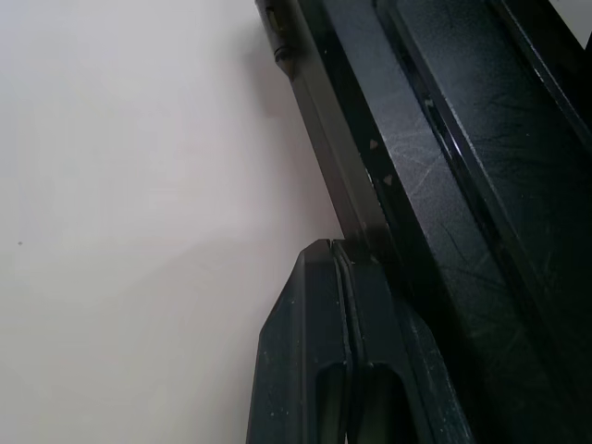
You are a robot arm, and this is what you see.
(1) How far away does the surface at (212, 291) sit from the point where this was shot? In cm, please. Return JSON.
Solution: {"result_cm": 10}
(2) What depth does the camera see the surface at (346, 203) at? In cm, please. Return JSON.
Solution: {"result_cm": 9}
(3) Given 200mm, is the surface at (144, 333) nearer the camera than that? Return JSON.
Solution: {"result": true}
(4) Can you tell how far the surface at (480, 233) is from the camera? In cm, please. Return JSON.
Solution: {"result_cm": 7}
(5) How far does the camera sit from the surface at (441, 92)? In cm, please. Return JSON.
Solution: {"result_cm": 8}
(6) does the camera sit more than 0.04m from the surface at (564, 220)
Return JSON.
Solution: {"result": true}
